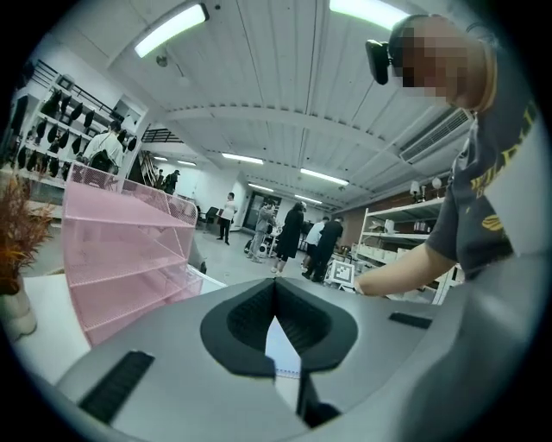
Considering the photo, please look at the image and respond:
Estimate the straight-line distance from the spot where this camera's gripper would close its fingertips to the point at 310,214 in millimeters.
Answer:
5102

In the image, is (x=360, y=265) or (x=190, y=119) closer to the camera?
(x=360, y=265)

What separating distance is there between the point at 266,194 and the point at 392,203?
431.7cm

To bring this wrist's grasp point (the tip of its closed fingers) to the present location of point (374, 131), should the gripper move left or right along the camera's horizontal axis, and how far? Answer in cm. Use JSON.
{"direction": "right", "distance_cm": 162.9}

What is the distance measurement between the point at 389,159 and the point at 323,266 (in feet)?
9.01

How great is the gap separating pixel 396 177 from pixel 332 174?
1.74 m

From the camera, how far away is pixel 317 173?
3140 mm

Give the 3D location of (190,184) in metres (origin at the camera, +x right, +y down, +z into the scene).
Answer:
(-3.720, -1.401, 4.856)

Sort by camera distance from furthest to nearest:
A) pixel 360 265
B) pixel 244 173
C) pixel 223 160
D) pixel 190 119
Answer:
pixel 244 173 > pixel 223 160 > pixel 190 119 > pixel 360 265

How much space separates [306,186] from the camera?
16.234 feet

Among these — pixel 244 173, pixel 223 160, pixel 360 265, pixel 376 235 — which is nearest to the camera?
pixel 360 265

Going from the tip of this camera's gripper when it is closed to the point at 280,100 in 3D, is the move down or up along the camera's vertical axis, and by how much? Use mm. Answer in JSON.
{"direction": "up", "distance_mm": 1964}

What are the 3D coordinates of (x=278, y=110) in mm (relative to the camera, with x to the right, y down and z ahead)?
(12, -1892, 1916)

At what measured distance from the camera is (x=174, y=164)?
4765 millimetres

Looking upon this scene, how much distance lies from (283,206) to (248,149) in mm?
2473

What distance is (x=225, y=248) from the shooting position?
3.51m

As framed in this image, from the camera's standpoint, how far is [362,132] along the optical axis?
1.77 meters

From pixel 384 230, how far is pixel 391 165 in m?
1.45

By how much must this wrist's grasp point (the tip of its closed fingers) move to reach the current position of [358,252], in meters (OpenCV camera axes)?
(1.606, 0.654, 2.195)

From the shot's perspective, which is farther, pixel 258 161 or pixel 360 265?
pixel 258 161

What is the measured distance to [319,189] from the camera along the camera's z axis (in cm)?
481.3

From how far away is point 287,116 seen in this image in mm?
1918

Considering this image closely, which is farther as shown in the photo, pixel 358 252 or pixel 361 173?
pixel 361 173

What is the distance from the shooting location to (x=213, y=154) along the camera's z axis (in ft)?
14.07

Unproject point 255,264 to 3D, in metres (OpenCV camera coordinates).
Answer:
(-0.527, 1.154, 3.023)

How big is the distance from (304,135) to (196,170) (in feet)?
15.53

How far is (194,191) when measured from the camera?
491.4cm
